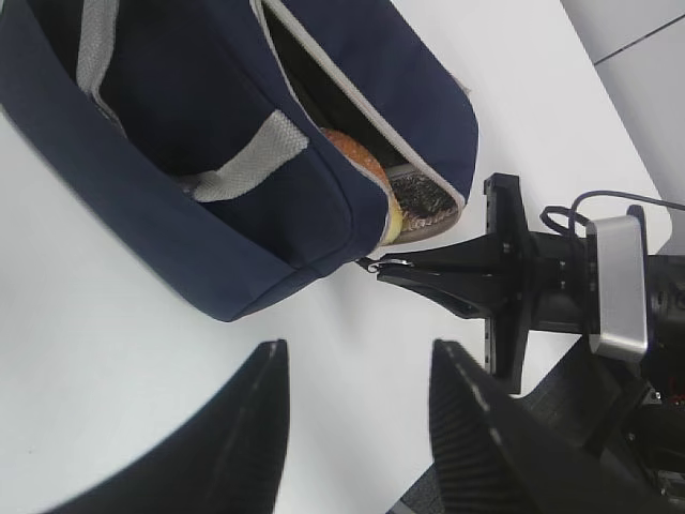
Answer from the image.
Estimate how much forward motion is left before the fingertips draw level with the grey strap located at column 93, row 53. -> Approximately 16.0 centimeters.
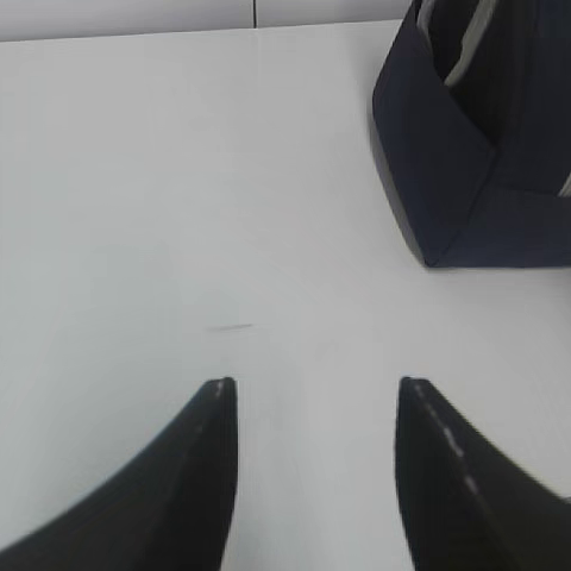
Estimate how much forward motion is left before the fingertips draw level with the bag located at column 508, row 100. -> Approximately 27.4 centimeters.
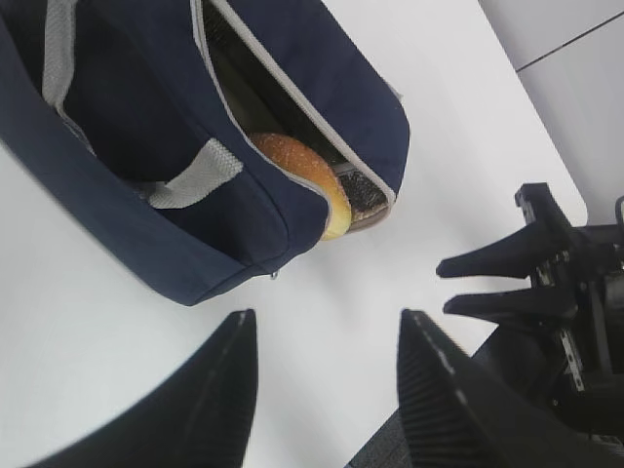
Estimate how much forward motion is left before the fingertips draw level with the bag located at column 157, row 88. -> Approximately 14.6 centimeters.
